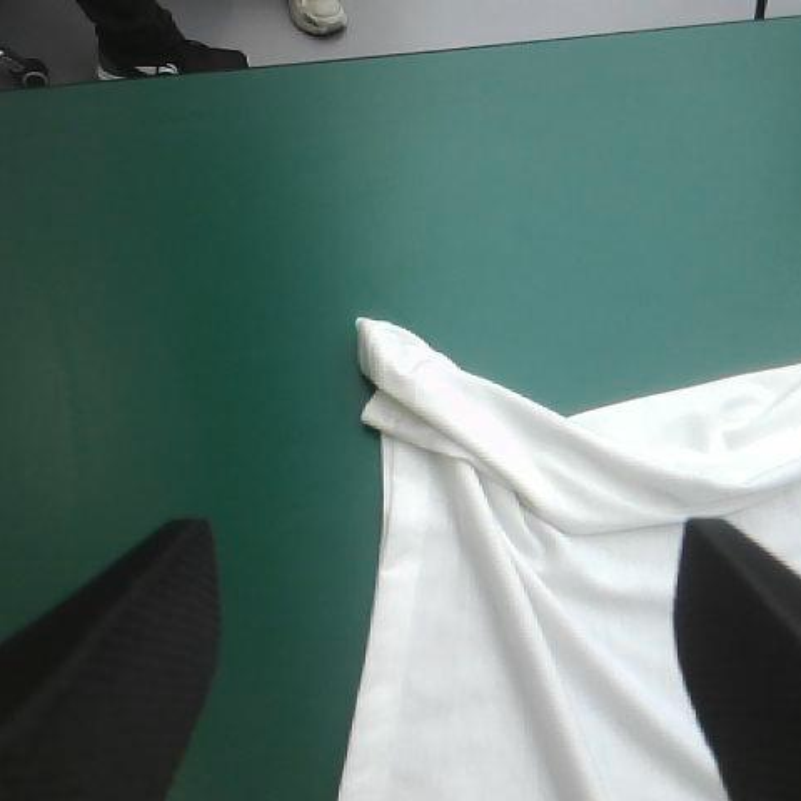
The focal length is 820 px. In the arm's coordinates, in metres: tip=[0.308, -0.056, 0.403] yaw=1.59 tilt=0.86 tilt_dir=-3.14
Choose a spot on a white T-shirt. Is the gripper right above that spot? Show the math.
White T-shirt: at (524, 680)
Going straight down, the gripper lands at: (449, 740)
Gap right in the image: about 0.036 m
Gap up in the image: about 0.024 m
Image right, in the arm's axes = (cos(yaw), sin(yaw)) = (cos(1.59), sin(1.59)) = (-0.019, 1.000)
Image up, in the arm's axes = (-sin(yaw), cos(yaw)) = (-1.000, -0.019)
Move = gap right * image right + gap up * image up = 0.036 * (-0.019, 1.000) + 0.024 * (-1.000, -0.019) = (-0.025, 0.036) m
Goal = tip + move = (0.308, -0.056) + (-0.025, 0.036) = (0.283, -0.020) m
Distance to move = sqrt((-0.025)^2 + 0.036^2) = 0.044 m
Lined up (within 0.02 m)? 0.044 >= 0.02, so no
